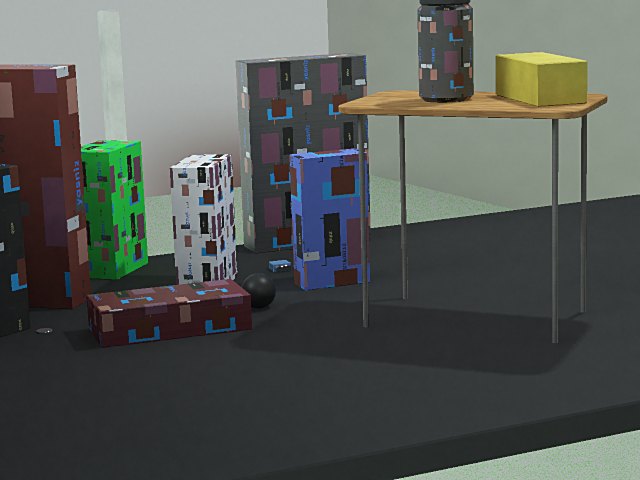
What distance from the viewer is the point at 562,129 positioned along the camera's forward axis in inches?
223.31

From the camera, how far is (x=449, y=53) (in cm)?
160.6

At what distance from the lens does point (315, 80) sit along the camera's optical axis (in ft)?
6.736

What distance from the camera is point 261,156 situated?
2.046 metres

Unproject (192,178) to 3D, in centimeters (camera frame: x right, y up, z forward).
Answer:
(-16.0, 7.7, 181.6)

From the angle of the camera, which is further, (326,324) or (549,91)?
(326,324)

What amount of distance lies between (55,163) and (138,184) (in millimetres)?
244

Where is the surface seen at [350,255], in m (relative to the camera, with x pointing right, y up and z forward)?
(0.039, -0.020, 1.865)

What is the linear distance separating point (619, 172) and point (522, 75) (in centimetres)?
393.2

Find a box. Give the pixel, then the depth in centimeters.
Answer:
(114,208), 192.7 centimeters

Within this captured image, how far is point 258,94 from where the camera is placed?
6.649ft

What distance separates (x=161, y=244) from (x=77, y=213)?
12.404 feet

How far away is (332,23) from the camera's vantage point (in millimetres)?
7059

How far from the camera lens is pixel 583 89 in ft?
5.153

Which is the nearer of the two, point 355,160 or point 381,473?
point 381,473

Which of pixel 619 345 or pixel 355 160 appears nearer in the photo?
pixel 619 345

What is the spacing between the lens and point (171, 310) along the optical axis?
1.645 metres

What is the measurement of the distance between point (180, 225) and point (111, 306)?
0.733ft
